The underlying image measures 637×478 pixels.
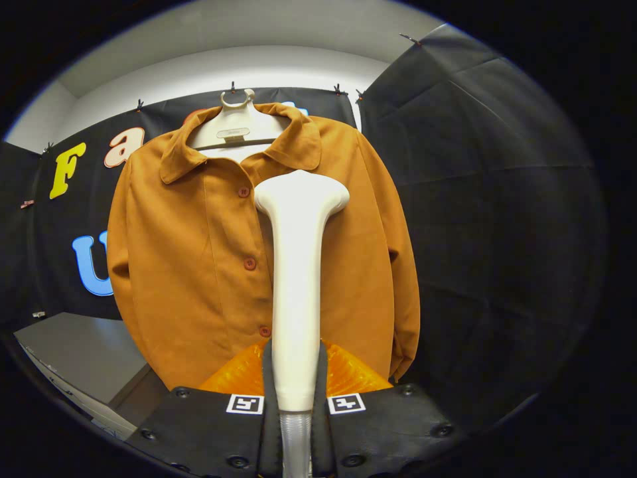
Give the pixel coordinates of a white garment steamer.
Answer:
(298, 266)

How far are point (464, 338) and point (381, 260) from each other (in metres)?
0.476

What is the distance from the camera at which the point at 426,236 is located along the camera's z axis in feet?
2.161

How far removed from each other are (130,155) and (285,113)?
0.900ft

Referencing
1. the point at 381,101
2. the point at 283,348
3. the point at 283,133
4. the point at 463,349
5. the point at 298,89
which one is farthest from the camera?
the point at 298,89

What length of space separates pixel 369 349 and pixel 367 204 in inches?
9.10

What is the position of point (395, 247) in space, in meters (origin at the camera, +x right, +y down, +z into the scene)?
(0.115, 0.014, 0.307)

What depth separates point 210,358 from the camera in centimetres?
21.3

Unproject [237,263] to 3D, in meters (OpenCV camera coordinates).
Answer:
(-0.093, 0.032, 0.238)

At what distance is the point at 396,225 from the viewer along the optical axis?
307mm

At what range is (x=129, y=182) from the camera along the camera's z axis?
224 millimetres

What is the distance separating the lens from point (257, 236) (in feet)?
0.804

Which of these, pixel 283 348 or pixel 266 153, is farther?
pixel 266 153

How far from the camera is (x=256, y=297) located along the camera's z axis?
0.237m

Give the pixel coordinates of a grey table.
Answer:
(80, 352)

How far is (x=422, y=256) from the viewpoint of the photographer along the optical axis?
0.678 m

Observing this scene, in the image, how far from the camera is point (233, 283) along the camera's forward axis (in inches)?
9.21

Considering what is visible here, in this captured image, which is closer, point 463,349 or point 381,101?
point 463,349

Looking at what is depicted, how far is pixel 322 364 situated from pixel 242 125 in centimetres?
35.1

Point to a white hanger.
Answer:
[233,126]

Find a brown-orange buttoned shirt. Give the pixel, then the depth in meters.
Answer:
(186, 259), 0.227 meters
